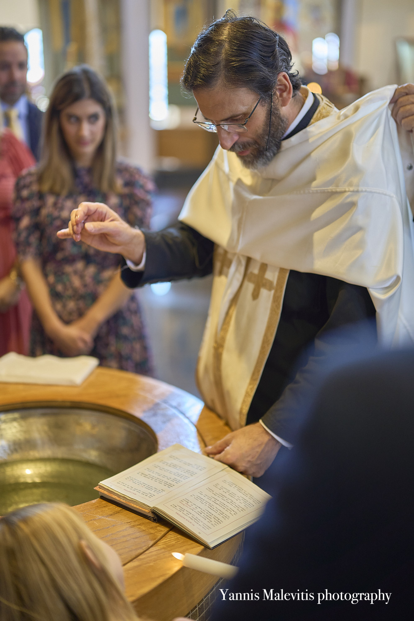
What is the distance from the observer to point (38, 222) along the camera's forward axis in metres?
2.66

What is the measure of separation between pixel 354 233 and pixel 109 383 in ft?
3.53

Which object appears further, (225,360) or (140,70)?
(140,70)

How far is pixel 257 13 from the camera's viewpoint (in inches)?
426

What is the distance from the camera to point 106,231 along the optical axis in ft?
5.82

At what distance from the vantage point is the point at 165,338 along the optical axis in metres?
5.30

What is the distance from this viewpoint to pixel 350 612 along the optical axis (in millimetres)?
1033

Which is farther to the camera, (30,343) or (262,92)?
(30,343)

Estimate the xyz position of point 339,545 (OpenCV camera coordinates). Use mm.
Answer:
(227, 404, 1000)

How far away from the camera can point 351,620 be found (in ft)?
3.40

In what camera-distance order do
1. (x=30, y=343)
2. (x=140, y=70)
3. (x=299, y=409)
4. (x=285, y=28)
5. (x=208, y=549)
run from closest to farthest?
(x=208, y=549)
(x=299, y=409)
(x=30, y=343)
(x=140, y=70)
(x=285, y=28)

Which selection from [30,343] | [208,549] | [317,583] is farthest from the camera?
[30,343]

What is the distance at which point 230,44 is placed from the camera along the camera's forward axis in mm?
1522

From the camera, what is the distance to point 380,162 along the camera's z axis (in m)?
1.56

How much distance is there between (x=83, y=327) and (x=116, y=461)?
0.85 m

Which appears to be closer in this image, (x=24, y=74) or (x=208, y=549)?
(x=208, y=549)

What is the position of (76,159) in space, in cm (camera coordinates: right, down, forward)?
(-60, -69, 266)

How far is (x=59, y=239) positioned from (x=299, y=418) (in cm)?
153

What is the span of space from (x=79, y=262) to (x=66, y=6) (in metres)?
6.12

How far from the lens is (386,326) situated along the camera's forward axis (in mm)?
1541

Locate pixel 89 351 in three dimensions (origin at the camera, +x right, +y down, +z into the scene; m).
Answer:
(-0.56, 0.20, 2.75)

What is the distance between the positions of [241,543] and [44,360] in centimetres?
118

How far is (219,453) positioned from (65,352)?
49.1 inches
